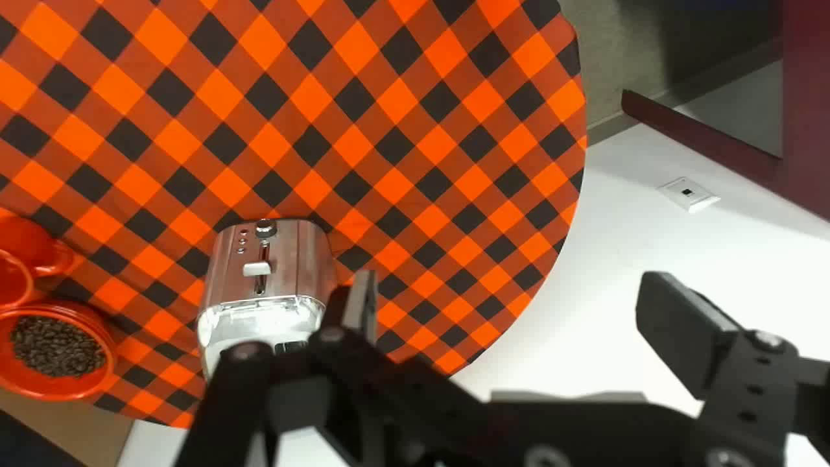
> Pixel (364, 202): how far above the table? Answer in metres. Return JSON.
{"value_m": 0.000}
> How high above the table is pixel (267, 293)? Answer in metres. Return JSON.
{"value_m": 0.162}
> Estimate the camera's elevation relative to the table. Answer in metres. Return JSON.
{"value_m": 0.585}
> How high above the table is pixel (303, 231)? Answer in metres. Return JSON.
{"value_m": 0.048}
